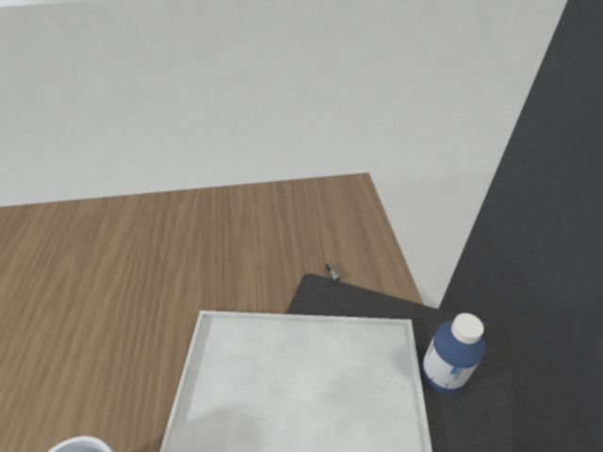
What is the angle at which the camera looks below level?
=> 45°.
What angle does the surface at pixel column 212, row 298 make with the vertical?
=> 90°.
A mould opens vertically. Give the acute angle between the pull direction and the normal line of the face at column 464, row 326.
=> 0°.
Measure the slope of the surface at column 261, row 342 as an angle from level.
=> 0°.
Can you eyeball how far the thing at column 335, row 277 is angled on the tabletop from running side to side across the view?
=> 64°.
